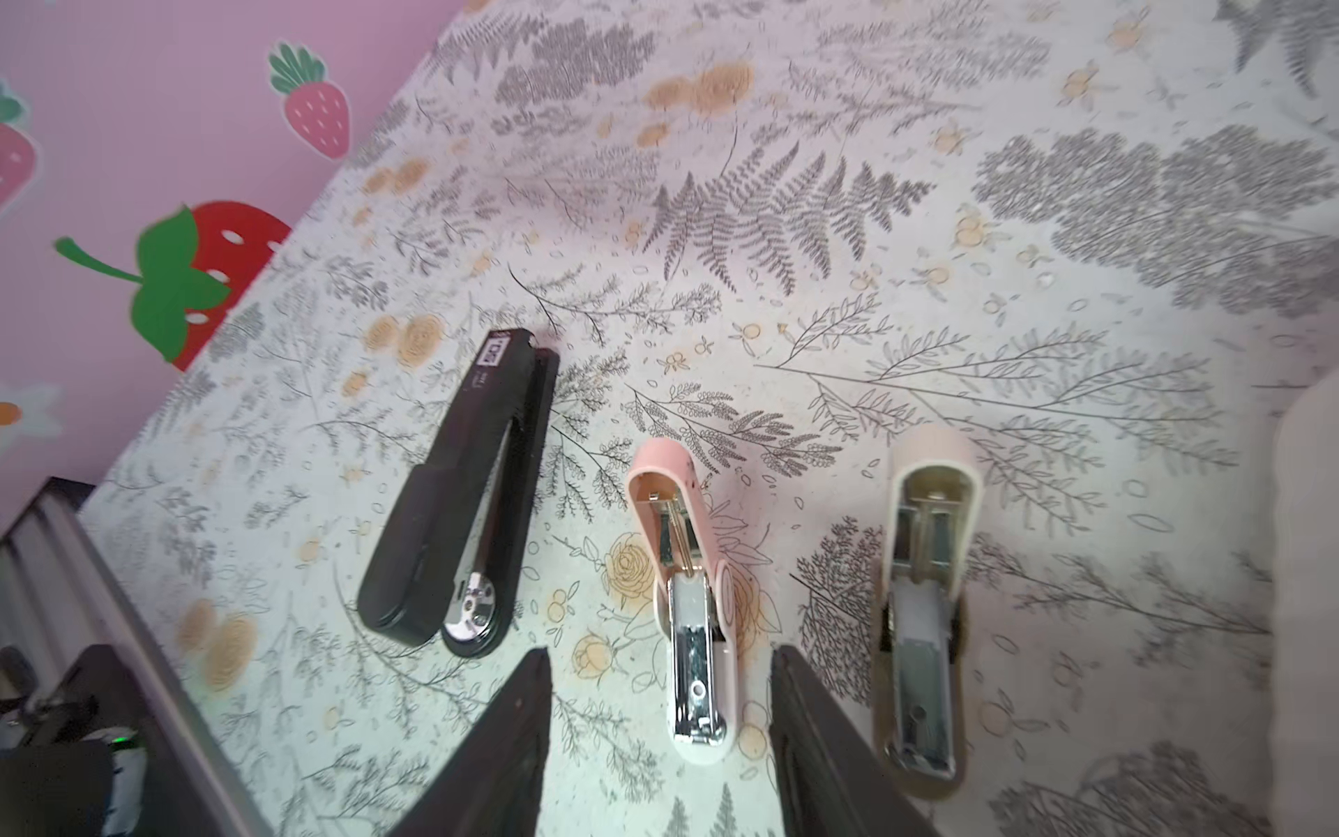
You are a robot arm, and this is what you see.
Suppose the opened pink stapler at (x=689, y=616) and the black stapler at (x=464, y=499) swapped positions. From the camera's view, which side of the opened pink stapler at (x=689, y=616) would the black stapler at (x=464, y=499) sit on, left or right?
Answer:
Right
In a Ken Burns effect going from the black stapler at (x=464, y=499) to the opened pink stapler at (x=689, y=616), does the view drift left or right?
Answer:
Right
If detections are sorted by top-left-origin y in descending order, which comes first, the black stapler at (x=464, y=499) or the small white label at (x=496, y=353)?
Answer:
The black stapler
